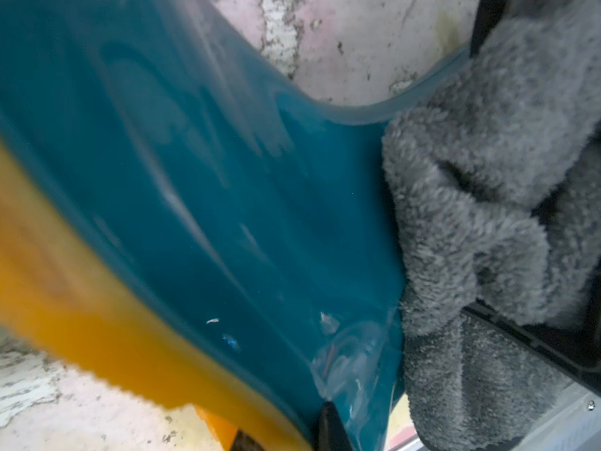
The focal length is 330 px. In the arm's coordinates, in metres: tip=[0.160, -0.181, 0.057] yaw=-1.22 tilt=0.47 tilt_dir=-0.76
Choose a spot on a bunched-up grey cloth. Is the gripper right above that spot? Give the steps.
Bunched-up grey cloth: pixel (522, 160)
Going straight down, the gripper lands at: (239, 332)
Offset right in the image ≈ 0.056 m
Offset up in the image ≈ 0.069 m
Image right, in the arm's axes = (cos(yaw), sin(yaw)) = (cos(-1.22), sin(-1.22)) = (0.344, -0.939)
Image up, in the arm's axes = (-sin(yaw), cos(yaw)) = (0.939, 0.344)
Move = offset right × image right + offset up × image up = 0.056 × (0.344, -0.939) + 0.069 × (0.939, 0.344) = (0.084, -0.029) m
New position = tip + move = (0.160, -0.181) + (0.084, -0.029) = (0.244, -0.210) m
Length of the move = √(0.084² + (-0.029)²) = 0.089 m
Lined up (within 0.02 m)? 0.089 ≥ 0.02, so no
